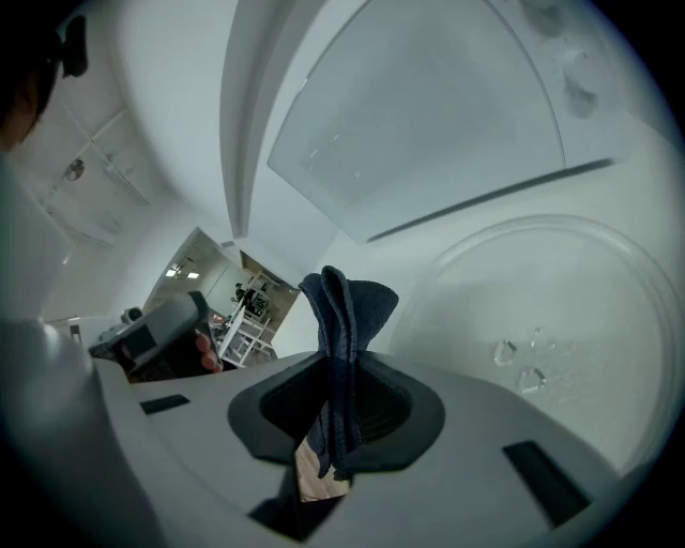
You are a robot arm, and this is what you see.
Distance from point (445, 156) to the cloth near (344, 320), in centimetres? Reply in plain English.
Answer:
Somewhere around 20.2 centimetres.
Distance from point (416, 326) to point (328, 140), in centimetres? Reply in plain English.
Answer:
Somewhere around 25.5 centimetres.
Distance from point (292, 273) to point (245, 350), in centimetres? Reply in plain English.
Answer:
Somewhere around 149.9 centimetres.
Distance from point (196, 301) to point (430, 138), in centimetres? Reply in plain English.
Answer:
Somewhere around 26.9 centimetres.
Estimate depth: the cloth near (344, 320). (in centimetres) Reply in plain English.
Answer:
Approximately 9.5 centimetres.
